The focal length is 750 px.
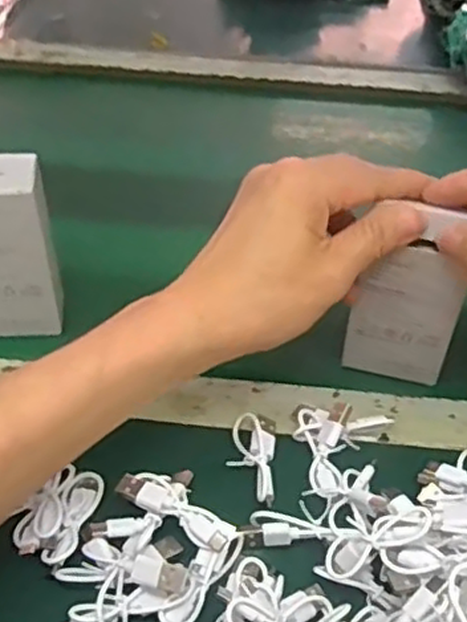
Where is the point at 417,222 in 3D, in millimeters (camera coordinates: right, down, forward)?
(94, -43, 398)

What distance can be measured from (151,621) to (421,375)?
23.4 cm

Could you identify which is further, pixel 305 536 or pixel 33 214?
pixel 33 214

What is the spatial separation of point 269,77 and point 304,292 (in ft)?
1.52

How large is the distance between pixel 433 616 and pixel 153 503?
0.14 meters

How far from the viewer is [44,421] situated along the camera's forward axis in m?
0.31

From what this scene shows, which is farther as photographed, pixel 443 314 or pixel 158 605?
pixel 443 314

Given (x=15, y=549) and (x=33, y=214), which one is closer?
(x=15, y=549)

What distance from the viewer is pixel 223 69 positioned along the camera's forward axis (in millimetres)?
800

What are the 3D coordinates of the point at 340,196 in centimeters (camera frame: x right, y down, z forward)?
(5.3, -5.4, 38.8)

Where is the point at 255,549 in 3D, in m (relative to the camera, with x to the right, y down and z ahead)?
(0.011, 0.120, 0.360)

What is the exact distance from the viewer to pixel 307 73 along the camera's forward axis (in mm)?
787

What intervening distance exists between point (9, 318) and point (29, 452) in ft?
0.67

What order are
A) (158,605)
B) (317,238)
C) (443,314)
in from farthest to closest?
(443,314) → (317,238) → (158,605)

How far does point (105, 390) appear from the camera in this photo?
0.33 metres

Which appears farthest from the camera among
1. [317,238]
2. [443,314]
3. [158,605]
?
[443,314]

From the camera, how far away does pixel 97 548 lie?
1.153ft

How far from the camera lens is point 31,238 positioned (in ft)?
1.51

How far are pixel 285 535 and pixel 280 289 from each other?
0.395ft

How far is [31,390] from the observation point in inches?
12.37

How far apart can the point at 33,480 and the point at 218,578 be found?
0.10 meters

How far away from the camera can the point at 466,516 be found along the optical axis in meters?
0.33

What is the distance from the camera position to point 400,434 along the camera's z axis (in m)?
0.43
